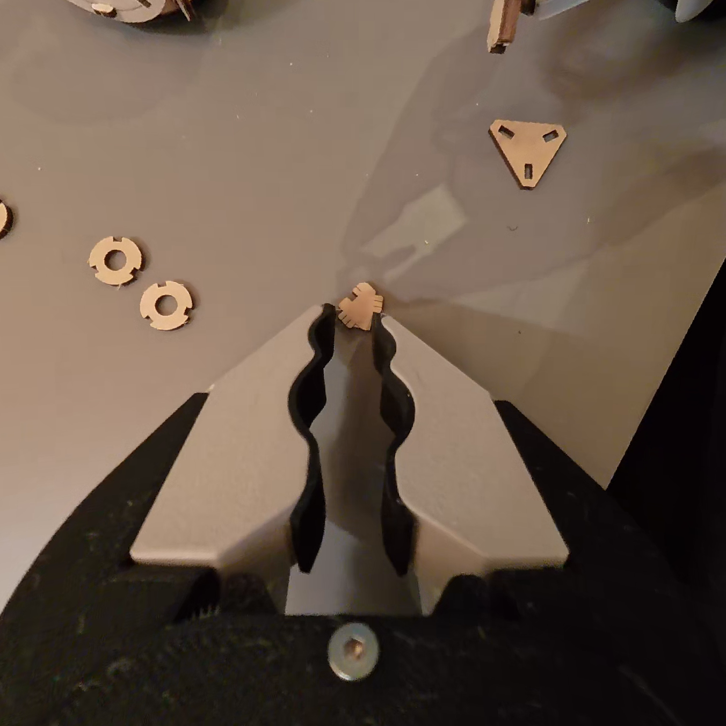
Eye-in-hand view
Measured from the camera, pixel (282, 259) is 15.7 centimeters away.
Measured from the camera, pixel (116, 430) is 14.6 centimeters away.
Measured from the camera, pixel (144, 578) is 6.2 centimeters away.
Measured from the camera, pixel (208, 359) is 15.1 centimeters away.
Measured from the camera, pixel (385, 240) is 16.0 centimeters away.
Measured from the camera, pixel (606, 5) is 17.6 centimeters away.
